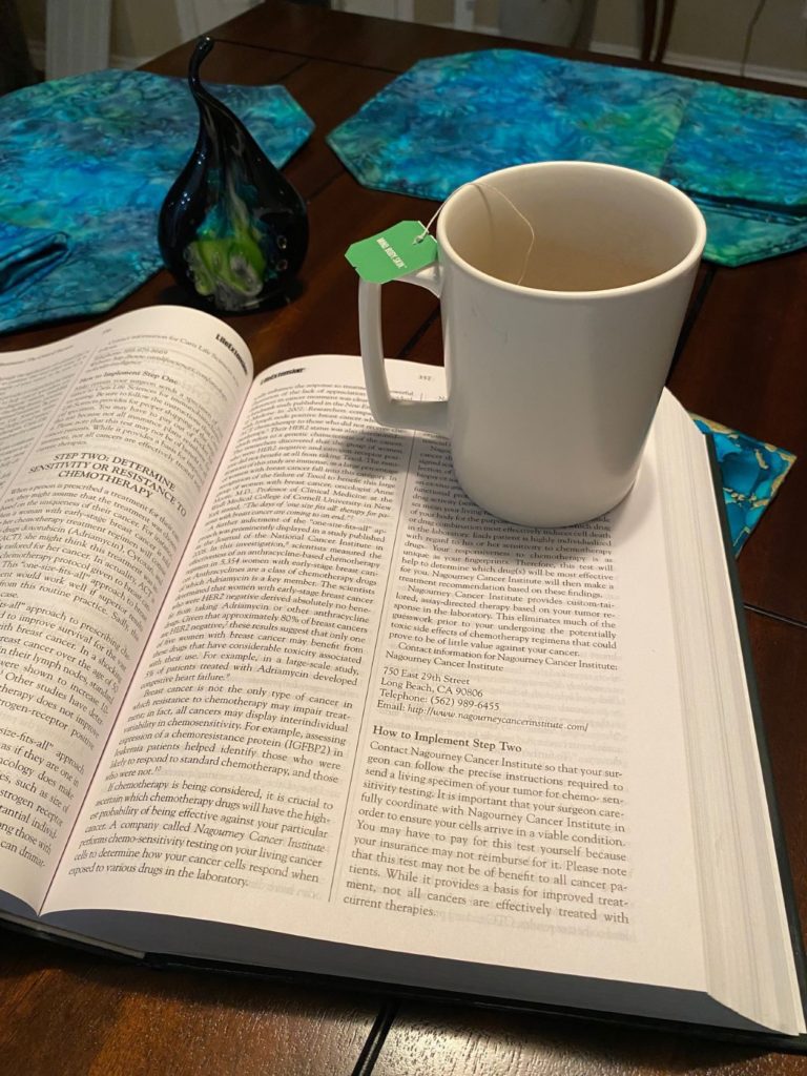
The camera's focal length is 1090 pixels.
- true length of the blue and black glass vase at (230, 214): 134 millimetres
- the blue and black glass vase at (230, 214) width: 70 millimetres
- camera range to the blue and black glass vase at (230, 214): 524 millimetres
